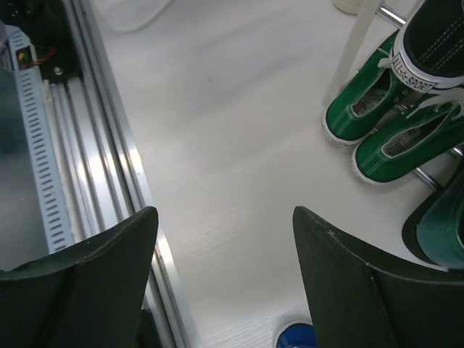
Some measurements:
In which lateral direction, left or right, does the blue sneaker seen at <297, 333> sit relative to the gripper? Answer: Right
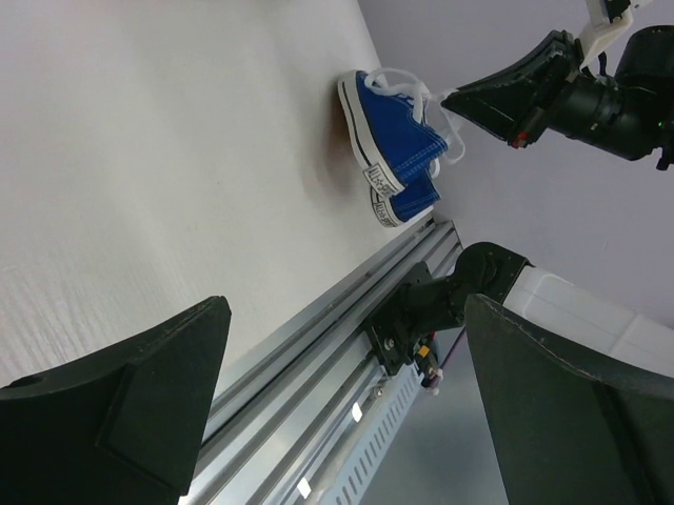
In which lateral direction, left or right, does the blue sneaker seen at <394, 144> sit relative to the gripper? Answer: Right
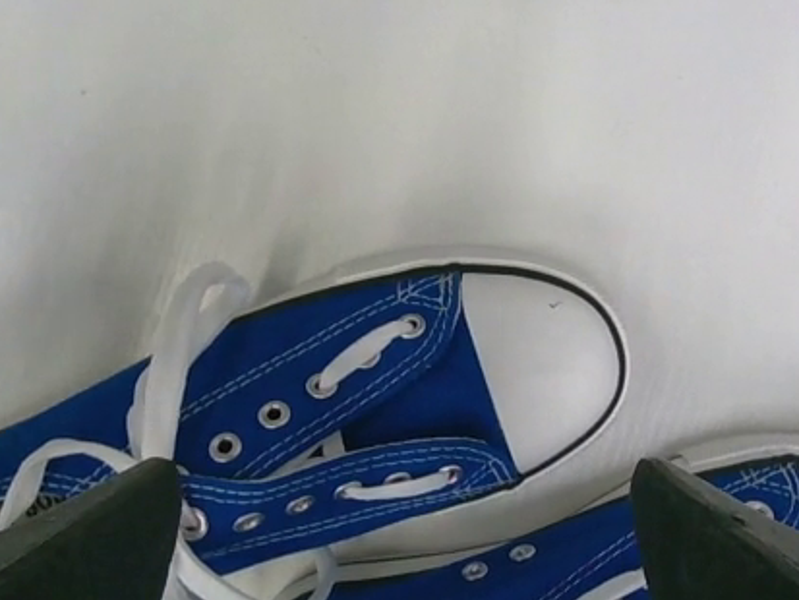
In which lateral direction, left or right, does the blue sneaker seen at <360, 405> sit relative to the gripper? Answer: Left
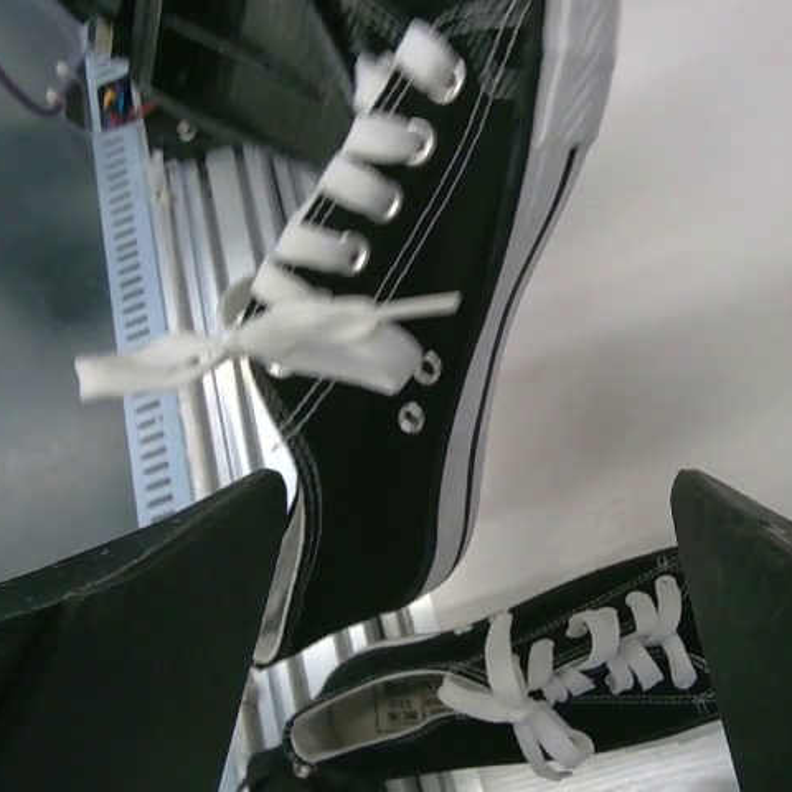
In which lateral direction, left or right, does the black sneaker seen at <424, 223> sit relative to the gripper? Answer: Left
